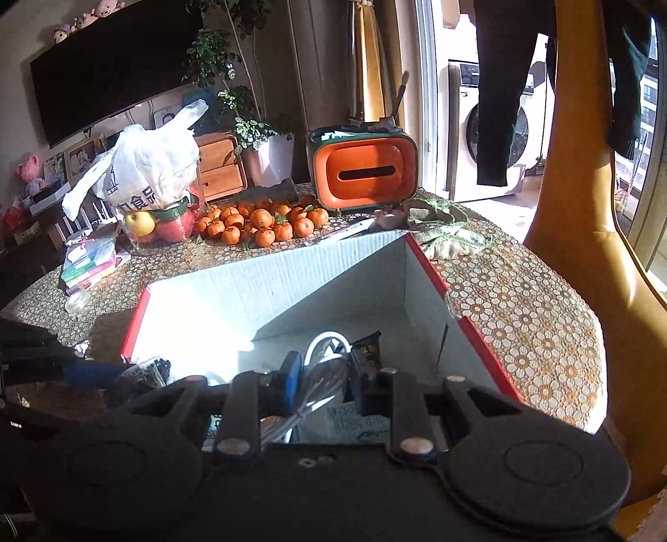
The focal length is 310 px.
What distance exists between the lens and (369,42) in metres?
1.101

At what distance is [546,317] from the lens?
32.4 centimetres

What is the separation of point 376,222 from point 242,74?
1476mm

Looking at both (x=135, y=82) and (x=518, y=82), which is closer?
(x=518, y=82)

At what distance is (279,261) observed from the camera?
29.9 centimetres

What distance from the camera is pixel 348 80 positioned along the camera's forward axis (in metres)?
1.260

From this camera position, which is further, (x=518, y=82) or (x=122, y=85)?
(x=122, y=85)

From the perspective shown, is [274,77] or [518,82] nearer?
[518,82]

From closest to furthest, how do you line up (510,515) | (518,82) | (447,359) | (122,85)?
(510,515) → (447,359) → (518,82) → (122,85)

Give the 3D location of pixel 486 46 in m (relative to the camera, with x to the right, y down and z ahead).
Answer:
(0.344, -0.512, 0.451)

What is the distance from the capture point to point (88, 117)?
4.258ft

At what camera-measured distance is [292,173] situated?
5.926 ft

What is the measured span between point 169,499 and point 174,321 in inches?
12.10

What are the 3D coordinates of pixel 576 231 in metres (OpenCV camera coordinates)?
(0.480, -0.103, 0.446)

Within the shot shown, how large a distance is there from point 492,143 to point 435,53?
94.9 centimetres

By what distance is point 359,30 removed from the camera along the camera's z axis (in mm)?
1052

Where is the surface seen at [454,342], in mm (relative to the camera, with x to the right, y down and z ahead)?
(102, 46, 230)

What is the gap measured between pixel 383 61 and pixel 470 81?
1.525 feet

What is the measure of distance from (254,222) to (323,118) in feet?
4.041

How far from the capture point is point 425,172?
151.1 cm

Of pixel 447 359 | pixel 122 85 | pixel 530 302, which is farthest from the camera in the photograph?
pixel 122 85

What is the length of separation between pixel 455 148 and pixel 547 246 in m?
1.136

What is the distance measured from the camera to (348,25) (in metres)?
1.057
